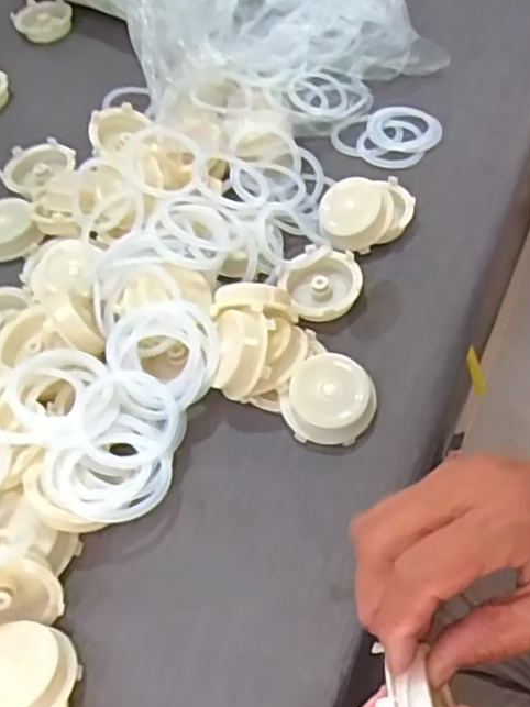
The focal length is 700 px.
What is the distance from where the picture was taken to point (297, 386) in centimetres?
42.3

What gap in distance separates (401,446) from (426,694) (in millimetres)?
166

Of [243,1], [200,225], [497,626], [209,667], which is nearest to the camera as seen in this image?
[497,626]

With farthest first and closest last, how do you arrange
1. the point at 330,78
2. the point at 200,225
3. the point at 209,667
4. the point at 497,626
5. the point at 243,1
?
the point at 243,1
the point at 330,78
the point at 200,225
the point at 209,667
the point at 497,626

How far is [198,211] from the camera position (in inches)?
19.35

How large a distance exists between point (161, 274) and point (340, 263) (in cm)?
12.7

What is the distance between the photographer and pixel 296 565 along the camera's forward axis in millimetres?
384

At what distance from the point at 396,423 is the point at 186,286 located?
16.2 cm

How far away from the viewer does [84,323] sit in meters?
0.462

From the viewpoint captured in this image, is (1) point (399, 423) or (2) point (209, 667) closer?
(2) point (209, 667)

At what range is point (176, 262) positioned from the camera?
461 millimetres

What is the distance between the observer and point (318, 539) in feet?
1.280

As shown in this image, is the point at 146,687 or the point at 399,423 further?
the point at 399,423

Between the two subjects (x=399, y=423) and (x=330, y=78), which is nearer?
(x=399, y=423)

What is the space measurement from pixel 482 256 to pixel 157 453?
0.275 metres

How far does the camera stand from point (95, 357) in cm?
45.3

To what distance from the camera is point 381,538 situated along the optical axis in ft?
0.903

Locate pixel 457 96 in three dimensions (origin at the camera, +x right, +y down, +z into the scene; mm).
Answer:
(174, -232, 600)

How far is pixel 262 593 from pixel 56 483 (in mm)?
128

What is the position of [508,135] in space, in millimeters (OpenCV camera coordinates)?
(206, -185, 560)

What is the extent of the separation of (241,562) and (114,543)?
7.6 centimetres

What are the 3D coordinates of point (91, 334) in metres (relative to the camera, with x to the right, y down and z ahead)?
(-0.107, -0.013, 0.461)

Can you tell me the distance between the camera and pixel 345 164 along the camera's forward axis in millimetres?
571
